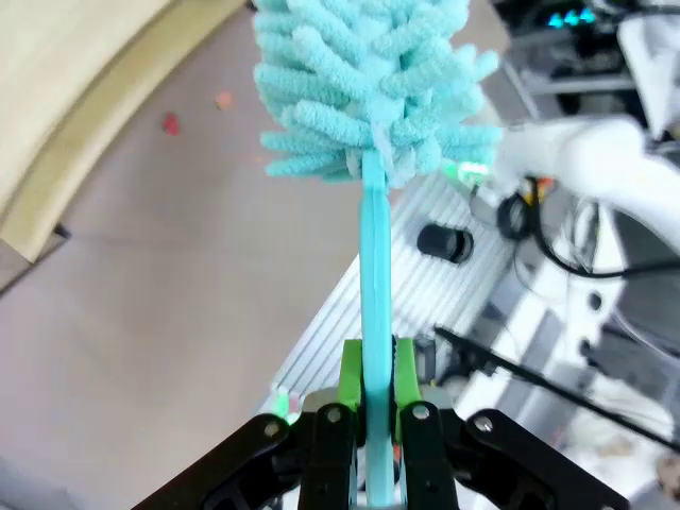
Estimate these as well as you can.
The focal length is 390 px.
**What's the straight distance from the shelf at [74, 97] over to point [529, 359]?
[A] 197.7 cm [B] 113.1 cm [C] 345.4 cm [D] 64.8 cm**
B

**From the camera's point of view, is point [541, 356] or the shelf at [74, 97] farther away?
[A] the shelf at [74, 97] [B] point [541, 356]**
B

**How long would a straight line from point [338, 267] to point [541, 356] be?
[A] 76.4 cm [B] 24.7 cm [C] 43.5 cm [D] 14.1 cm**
A

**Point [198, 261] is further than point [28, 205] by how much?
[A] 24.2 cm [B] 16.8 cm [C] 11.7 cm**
A

